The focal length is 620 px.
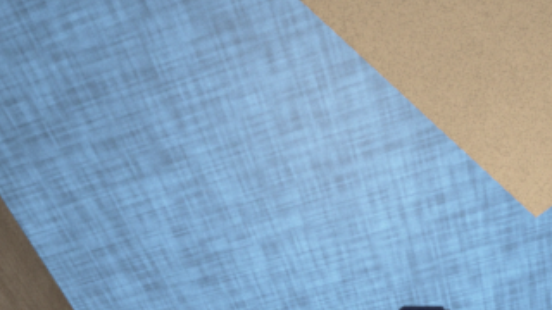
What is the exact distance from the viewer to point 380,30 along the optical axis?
31.1cm

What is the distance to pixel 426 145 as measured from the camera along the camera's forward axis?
42.8 cm

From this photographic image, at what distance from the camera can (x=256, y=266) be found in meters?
0.466

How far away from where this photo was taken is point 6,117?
0.386 meters

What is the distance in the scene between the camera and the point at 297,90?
15.67 inches

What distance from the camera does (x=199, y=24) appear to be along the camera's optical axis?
1.214 ft

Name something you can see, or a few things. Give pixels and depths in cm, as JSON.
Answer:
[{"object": "box", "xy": [544, 4], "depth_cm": 31.3}]

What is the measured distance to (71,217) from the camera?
0.429 meters

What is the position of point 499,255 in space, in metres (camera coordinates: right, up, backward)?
(0.166, -0.076, -0.483)

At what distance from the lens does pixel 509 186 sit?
36.5cm
